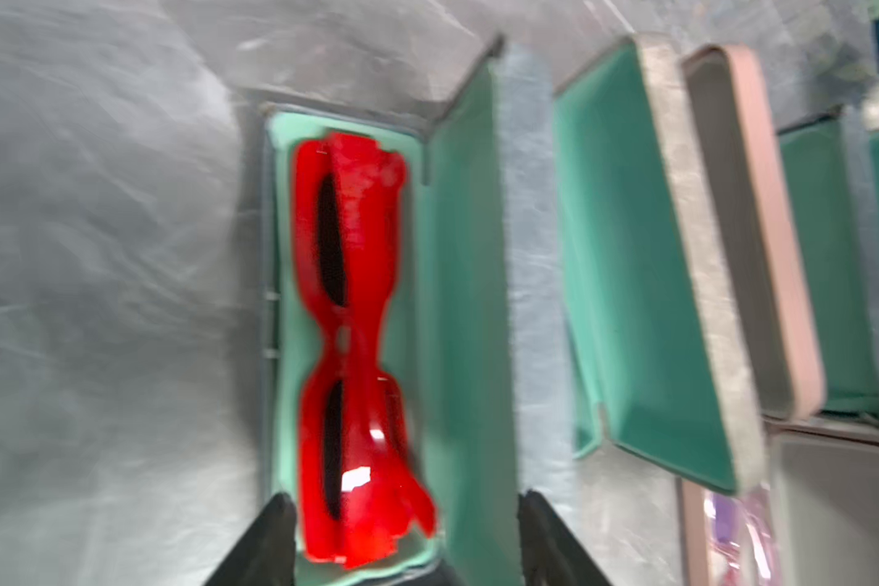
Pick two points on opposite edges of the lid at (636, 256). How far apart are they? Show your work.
Actual size ≈ 16.0 cm
Opposite edges: (595, 62), (683, 476)
Size in the image = √((683 − 595)² + (476 − 62)²) = 423 px
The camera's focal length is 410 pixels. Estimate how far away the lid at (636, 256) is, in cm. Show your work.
Distance = focal length × actual size / size in the image = 410 × 16.0 / 423 = 15.5 cm
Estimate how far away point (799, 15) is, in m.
0.417
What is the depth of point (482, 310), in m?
0.127
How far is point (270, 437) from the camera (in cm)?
14.7
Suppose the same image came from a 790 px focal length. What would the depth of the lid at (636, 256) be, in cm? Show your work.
Distance = focal length × actual size / size in the image = 790 × 16.0 / 423 = 29.9 cm
